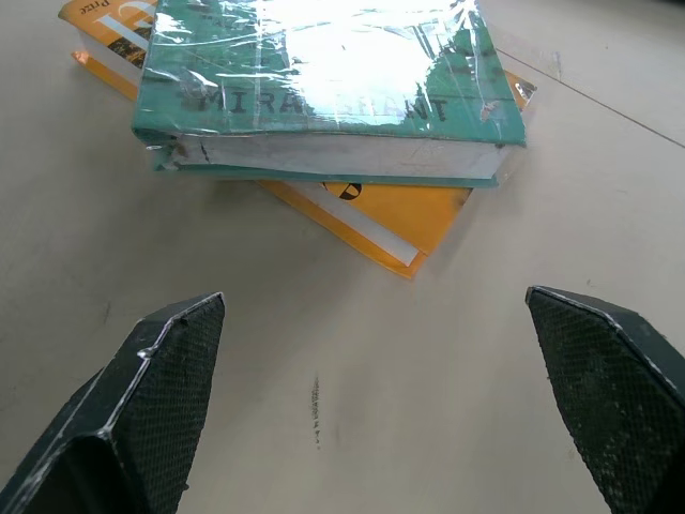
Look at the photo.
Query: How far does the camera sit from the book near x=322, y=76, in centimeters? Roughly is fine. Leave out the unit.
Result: 19
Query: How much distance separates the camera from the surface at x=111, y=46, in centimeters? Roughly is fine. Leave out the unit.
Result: 21
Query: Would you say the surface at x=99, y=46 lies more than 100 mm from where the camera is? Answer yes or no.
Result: Yes.
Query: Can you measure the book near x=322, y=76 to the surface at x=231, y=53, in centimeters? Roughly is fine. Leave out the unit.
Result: 4
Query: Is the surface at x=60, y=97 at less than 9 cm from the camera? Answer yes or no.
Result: No.
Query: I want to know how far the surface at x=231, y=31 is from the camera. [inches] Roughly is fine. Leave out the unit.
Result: 8
